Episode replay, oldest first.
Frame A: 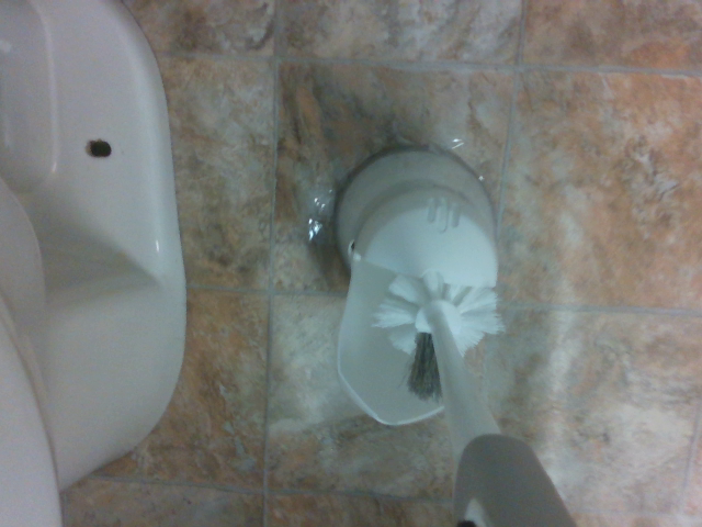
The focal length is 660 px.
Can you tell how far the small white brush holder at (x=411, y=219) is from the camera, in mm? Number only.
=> 413
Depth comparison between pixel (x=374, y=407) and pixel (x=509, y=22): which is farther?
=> pixel (x=509, y=22)
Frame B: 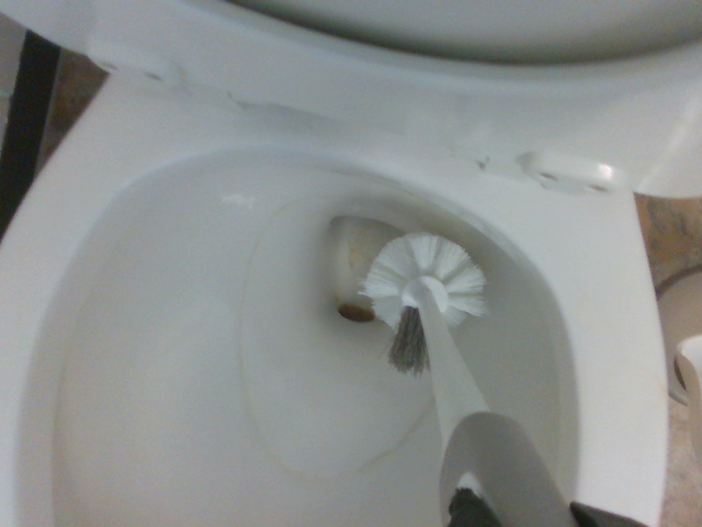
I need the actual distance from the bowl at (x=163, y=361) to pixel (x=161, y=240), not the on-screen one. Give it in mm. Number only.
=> 91
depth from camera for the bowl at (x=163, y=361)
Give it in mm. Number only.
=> 456
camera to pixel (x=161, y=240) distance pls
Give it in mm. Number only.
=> 418
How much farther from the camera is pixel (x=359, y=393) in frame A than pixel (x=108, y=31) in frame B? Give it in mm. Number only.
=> 184
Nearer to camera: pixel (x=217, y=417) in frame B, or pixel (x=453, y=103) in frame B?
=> pixel (x=453, y=103) in frame B
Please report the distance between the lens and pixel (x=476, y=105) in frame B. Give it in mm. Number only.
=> 230
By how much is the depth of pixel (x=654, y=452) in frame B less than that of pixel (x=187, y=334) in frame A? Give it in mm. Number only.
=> 300
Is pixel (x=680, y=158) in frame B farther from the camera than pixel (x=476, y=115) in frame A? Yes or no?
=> No
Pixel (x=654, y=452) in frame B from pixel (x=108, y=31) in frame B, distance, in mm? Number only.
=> 294
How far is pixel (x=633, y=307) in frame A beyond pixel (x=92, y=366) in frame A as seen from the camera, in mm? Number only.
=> 82
